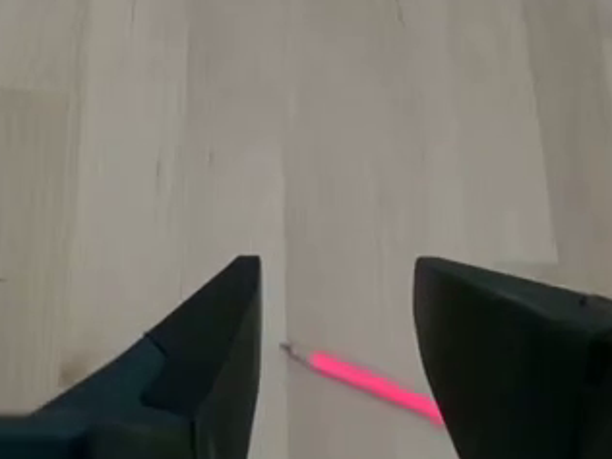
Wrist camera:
Estimate how far the spot at x=198, y=390 lies from the spot at x=403, y=76 in the physical scene. Use cm. -> Roughly 29.2 centimeters.
Can you tell how much farther the camera is from the spot at x=403, y=76 than from the spot at x=268, y=415? Use cm. -> Roughly 5.5 centimeters.
i need the depth for the spot at x=171, y=24
Use cm. -> Roughly 30.6 centimeters.
Depth estimate for the spot at x=343, y=10, please. Use cm. -> Roughly 33.2 centimeters.
